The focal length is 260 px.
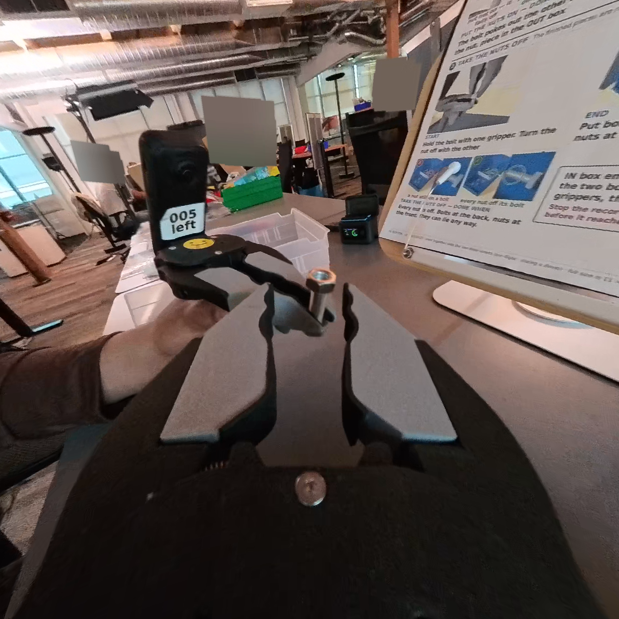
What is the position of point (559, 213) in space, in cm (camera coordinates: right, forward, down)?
(18.3, 19.0, -7.0)

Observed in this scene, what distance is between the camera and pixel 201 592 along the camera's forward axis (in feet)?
0.125

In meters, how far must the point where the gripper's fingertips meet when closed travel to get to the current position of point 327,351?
0.171

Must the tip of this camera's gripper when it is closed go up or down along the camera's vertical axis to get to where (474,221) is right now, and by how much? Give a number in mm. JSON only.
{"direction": "up", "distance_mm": 66}

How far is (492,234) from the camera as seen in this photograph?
0.731 feet

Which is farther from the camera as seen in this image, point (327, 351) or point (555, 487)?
point (327, 351)

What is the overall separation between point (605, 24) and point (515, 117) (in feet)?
0.195

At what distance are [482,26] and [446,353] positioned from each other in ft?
1.017

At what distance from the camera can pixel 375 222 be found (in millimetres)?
553

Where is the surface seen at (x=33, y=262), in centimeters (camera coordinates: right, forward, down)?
(-394.3, 370.4, -67.4)

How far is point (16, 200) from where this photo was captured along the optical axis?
4.654m

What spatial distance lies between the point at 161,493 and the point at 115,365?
27.3cm

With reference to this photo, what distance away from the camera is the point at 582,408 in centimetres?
19.9

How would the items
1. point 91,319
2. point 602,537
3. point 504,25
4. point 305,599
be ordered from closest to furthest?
point 305,599
point 602,537
point 504,25
point 91,319

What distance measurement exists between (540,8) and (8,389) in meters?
0.592

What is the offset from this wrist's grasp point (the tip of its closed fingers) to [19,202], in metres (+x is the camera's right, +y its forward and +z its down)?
(-5.219, 4.516, -1.902)

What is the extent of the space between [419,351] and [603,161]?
0.698 ft

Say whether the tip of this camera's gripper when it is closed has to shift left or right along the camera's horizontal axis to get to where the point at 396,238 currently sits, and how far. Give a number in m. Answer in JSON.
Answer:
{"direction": "right", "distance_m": 0.102}

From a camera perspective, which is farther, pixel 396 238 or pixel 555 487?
pixel 396 238

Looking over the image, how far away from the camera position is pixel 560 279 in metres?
0.183

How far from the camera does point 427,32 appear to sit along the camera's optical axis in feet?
2.017

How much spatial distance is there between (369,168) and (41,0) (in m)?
3.951

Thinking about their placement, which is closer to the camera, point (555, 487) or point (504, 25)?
point (555, 487)

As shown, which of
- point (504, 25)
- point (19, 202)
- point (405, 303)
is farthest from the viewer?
point (19, 202)

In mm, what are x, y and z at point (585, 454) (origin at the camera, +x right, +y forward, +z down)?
(186, 175, 98)

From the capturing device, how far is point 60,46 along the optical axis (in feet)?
12.474

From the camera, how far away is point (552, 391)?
0.215 meters
